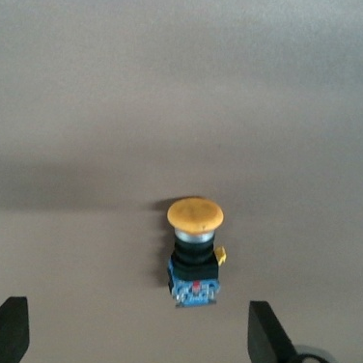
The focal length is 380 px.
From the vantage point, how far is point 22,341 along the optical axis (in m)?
0.14

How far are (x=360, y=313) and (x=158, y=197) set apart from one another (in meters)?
0.23

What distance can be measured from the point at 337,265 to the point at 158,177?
177 millimetres

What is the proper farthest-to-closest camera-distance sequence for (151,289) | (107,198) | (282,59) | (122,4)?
(151,289)
(107,198)
(282,59)
(122,4)

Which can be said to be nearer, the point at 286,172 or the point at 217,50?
the point at 217,50

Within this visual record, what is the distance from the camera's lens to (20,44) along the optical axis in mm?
217

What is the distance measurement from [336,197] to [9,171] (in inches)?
9.55

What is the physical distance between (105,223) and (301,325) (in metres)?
0.21

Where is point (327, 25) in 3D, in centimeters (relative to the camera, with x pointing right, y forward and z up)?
(9.2, 24.0, 9.9)

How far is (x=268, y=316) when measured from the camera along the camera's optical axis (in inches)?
5.38

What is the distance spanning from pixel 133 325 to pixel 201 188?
0.455 ft

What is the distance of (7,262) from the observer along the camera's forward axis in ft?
0.90

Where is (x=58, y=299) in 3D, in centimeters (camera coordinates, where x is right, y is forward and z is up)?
(-9.9, 29.7, -9.5)

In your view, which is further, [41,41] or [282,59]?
[282,59]

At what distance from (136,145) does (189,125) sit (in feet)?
0.13

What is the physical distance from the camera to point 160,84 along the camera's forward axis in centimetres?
23.9

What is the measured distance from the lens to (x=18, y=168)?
0.25 m

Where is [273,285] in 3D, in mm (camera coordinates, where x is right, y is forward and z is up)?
(79, 325, -89)

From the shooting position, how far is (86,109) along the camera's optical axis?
0.24 m

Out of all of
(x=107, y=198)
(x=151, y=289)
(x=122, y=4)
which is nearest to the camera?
(x=122, y=4)

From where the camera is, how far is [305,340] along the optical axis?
1.178 ft

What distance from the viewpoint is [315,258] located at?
1.046 ft

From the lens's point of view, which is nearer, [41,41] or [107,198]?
[41,41]
